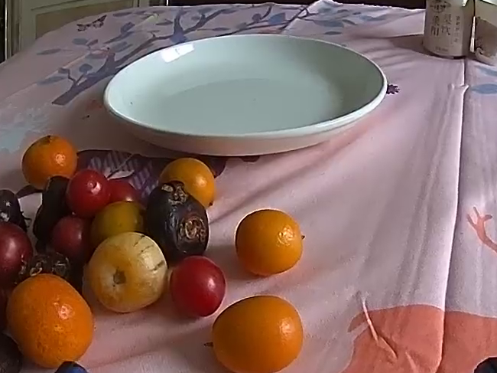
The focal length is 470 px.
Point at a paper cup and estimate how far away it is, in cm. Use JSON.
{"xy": [495, 15], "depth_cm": 49.4}
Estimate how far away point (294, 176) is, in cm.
34.1
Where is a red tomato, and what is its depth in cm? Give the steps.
Pixel: (198, 282)
Edges: (197, 256), (197, 316)
Size in the image = 316 - 256 = 60 px
True size ~ 3.0 cm
Depth = focal length * true size / size in the image = 470 * 3.0 / 60 = 23.5 cm
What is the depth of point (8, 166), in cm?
37.3
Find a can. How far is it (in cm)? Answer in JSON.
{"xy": [449, 4], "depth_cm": 51.6}
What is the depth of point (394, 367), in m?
0.208
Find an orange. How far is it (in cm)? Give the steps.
Pixel: (258, 333)
Edges: (213, 343), (302, 327)
Size in the image = sqrt((302 - 213)**2 + (343 - 327)**2) = 90 px
True size ~ 4.0 cm
Depth = focal length * true size / size in the image = 470 * 4.0 / 90 = 20.9 cm
